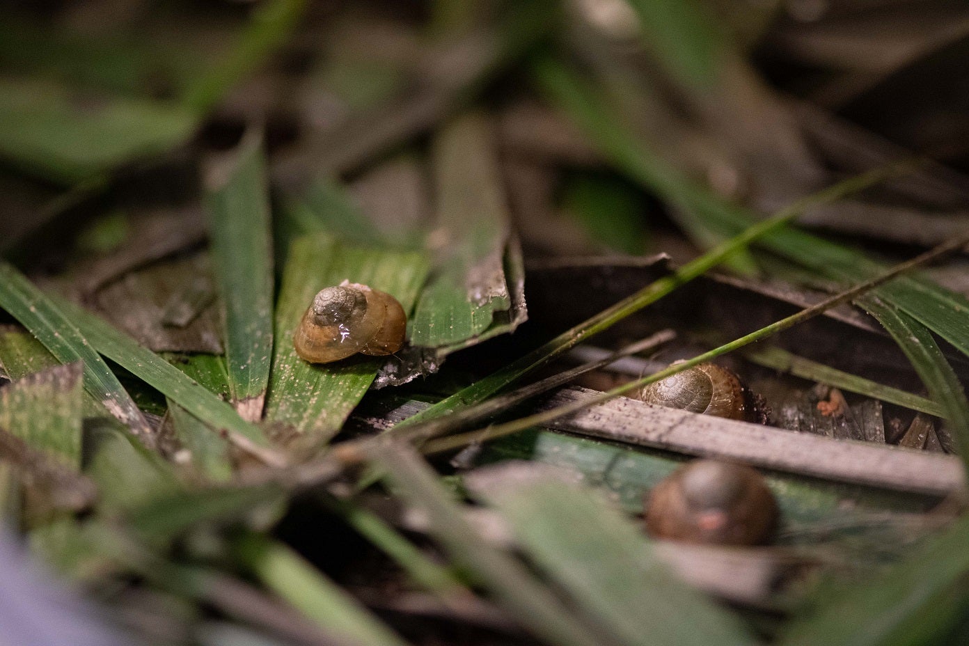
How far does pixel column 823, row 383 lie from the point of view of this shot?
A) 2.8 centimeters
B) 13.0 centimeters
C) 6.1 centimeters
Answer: B
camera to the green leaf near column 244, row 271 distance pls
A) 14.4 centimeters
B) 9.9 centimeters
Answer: A
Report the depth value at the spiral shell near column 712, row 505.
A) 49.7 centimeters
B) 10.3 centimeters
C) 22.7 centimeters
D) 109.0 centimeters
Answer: B
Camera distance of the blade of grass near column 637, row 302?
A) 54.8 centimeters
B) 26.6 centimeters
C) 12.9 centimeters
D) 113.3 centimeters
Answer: C
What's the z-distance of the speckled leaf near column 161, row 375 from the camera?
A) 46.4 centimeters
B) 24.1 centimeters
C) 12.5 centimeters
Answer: C
